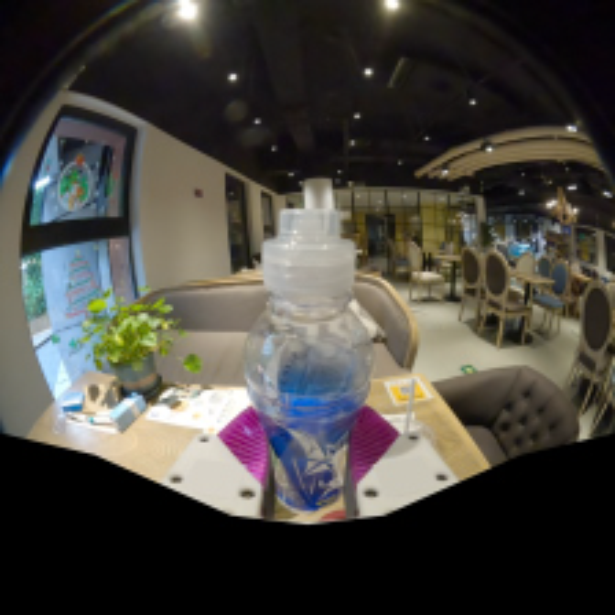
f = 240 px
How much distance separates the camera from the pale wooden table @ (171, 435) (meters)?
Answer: 0.39
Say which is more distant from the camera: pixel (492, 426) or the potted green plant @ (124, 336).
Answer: pixel (492, 426)
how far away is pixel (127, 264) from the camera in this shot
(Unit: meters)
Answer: 1.54
